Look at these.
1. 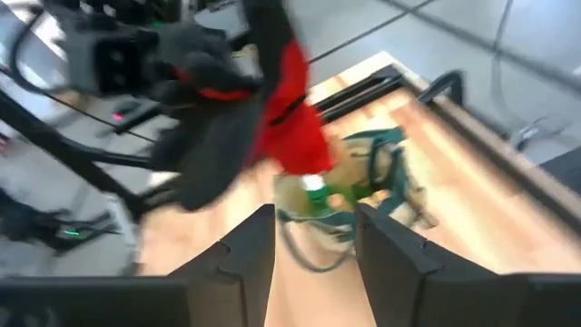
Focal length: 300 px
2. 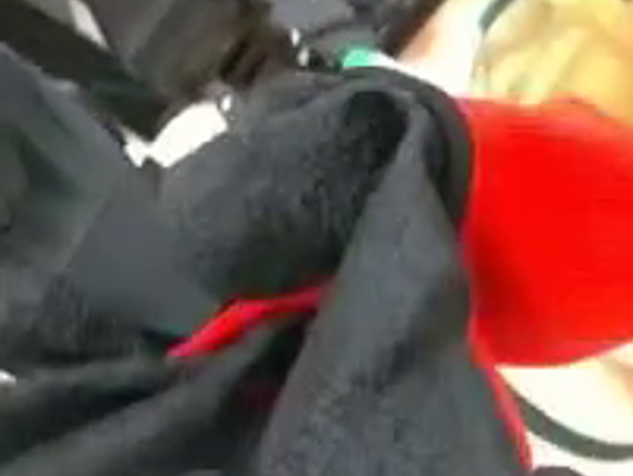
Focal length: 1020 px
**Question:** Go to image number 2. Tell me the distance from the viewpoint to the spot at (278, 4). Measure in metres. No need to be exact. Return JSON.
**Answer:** {"estimate_m": 0.7}

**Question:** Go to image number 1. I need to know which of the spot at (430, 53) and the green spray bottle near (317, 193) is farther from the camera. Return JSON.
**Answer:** {"estimate": "spot at (430, 53)"}

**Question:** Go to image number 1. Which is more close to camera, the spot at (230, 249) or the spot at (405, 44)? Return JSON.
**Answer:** {"estimate": "spot at (230, 249)"}

